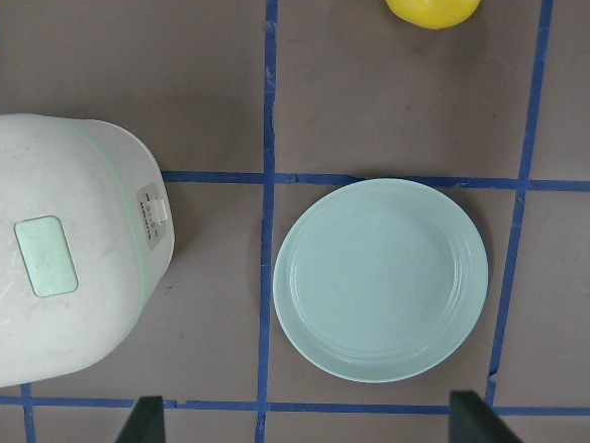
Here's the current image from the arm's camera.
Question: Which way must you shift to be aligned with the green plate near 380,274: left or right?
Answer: Right.

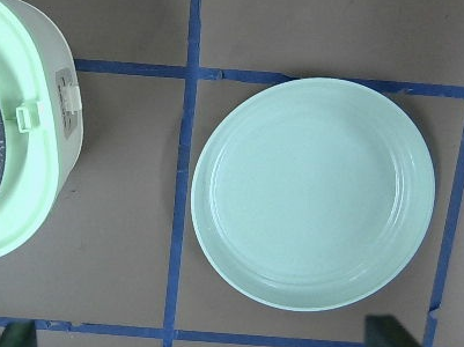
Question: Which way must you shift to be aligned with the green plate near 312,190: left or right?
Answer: Right.

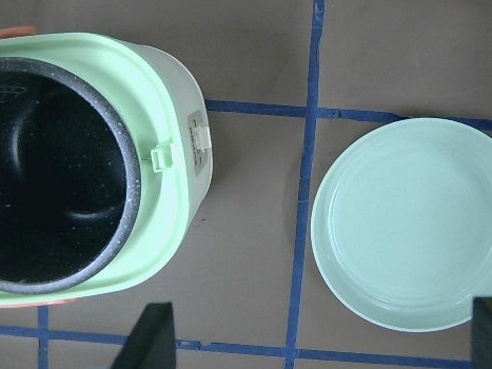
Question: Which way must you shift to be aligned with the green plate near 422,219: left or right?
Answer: Right.

